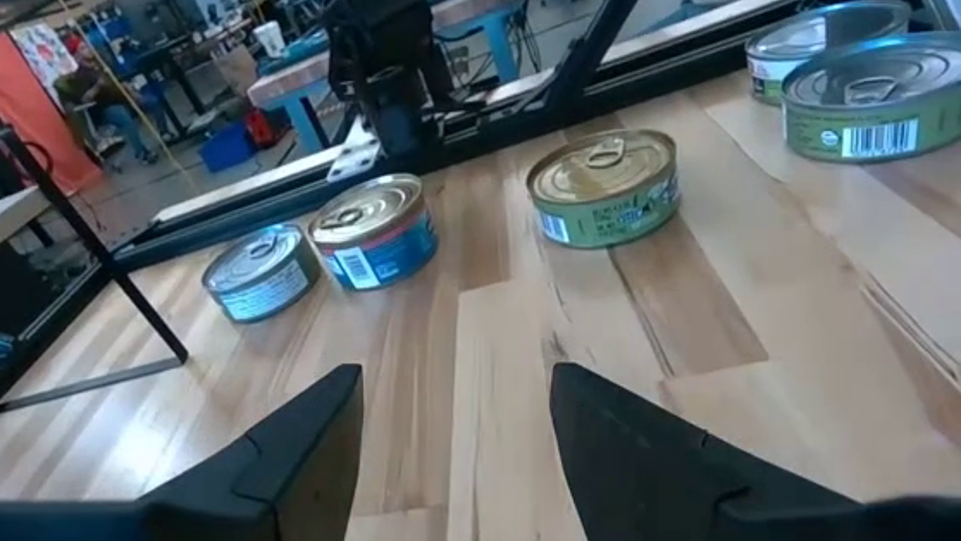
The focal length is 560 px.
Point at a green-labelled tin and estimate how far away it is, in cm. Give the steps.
Location: (603, 183)
Edges: (538, 212), (675, 166)
Apparent size = sqrt((675 - 538)^2 + (212 - 166)^2) = 145 px
Actual size ≈ 7.7 cm
Distance = focal length * actual size / apparent size = 560 * 7.7 / 145 = 29.7 cm
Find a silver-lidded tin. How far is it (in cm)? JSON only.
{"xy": [829, 28], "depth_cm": 37.5}
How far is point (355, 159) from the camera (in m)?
0.54
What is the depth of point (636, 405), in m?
0.09
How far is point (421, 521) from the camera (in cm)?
21.8
